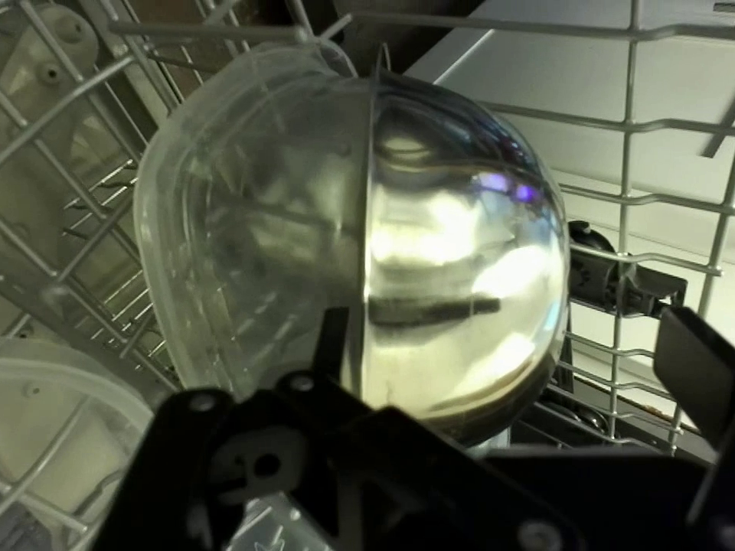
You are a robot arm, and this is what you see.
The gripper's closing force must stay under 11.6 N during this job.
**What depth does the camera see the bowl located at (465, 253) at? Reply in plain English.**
Roughly 182 millimeters.

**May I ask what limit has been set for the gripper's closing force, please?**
Under 11.6 N

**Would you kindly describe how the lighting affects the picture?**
The lighting is uneven, with bright glare in some areas and deep shadow in others.

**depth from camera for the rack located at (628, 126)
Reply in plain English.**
237 millimeters, roughly.

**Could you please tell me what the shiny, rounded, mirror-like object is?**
A metal bowl

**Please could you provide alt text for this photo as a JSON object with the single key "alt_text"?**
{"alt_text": "A robot gripper in front of a shiny metal bowl and a clear plastic container in a wire rack"}

